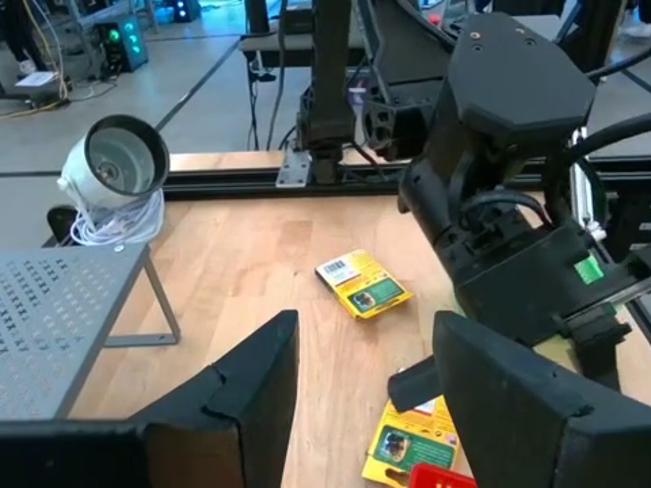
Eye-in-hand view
**Question:** please estimate depth for the surface at (376, 148)
Options: 3 centimeters | 6 centimeters | 14 centimeters | 31 centimeters
**Answer:** 31 centimeters

**Question:** depth from camera for the surface at (460, 224)
Options: 6 centimeters | 24 centimeters | 50 centimeters | 12 centimeters
**Answer:** 24 centimeters

**Question:** Taking 300 centimeters as the threshold, is the surface at (7, 67) beyond it from the camera?
Options: No | Yes
**Answer:** Yes

**Question:** What's the camera depth reading for the surface at (605, 336)?
Options: 10 centimeters | 3 centimeters | 5 centimeters | 21 centimeters
**Answer:** 21 centimeters

**Question:** Between the surface at (636, 87) and the surface at (384, 201), which is further from where the shot was taken?
Options: the surface at (636, 87) | the surface at (384, 201)
**Answer:** the surface at (636, 87)

